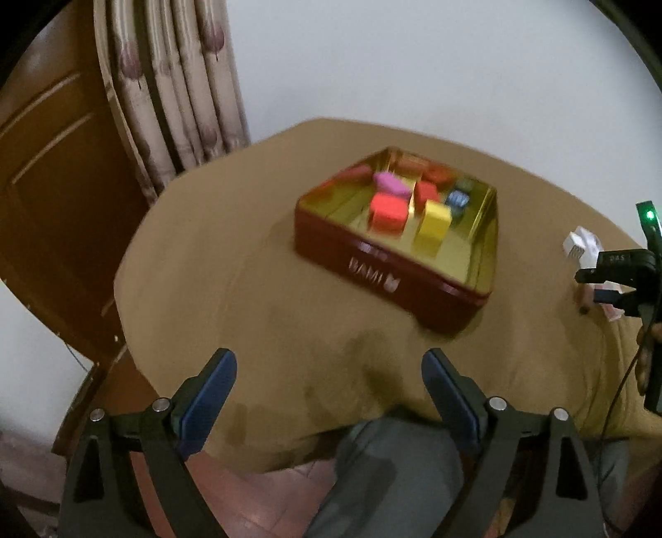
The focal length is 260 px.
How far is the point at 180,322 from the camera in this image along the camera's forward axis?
8.99 inches

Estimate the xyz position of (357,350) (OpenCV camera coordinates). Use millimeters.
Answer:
(22, 52, 186)

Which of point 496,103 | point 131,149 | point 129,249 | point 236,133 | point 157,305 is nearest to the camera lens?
point 157,305

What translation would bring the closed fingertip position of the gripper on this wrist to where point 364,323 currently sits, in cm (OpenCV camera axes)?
(2.8, -0.2, 6.4)

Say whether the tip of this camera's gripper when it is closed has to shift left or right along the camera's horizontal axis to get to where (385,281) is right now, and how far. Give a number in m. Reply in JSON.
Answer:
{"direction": "right", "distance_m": 0.044}

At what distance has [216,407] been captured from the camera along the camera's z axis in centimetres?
8.2

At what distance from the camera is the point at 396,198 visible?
28.5 cm

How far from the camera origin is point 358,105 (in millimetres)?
582

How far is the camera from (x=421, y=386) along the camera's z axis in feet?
0.58

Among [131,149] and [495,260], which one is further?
[131,149]

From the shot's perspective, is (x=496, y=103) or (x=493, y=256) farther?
(x=496, y=103)

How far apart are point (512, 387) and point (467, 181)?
0.895 ft

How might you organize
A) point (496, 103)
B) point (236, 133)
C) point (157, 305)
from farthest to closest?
point (236, 133)
point (496, 103)
point (157, 305)

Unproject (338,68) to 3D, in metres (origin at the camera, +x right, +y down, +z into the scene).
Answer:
(0.026, -0.579, 0.512)

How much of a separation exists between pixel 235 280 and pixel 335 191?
14.0 cm

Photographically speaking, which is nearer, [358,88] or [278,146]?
[278,146]

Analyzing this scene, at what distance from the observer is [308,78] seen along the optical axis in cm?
56.3

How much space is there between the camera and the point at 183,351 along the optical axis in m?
0.22

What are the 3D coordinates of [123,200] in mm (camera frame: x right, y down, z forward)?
(-674, -264, 597)

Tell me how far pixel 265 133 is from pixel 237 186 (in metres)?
0.61

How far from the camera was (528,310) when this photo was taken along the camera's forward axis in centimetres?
21.4

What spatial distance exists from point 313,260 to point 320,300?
38 mm

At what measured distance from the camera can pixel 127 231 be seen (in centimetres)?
65.7

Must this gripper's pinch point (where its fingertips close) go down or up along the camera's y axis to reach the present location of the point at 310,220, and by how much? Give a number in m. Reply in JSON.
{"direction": "up", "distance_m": 0.083}

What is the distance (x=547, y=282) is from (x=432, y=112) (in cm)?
51.1

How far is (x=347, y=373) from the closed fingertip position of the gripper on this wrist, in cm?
6.7

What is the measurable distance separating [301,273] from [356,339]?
7.6cm
